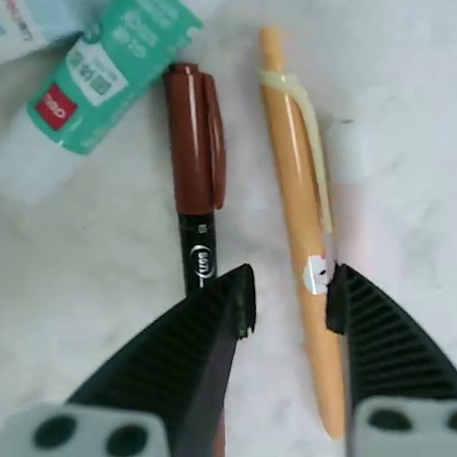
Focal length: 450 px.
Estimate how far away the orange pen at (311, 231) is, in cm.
15.3
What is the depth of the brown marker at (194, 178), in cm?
13.2
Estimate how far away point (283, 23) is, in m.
0.129
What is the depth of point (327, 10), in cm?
12.8
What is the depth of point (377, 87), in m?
0.136
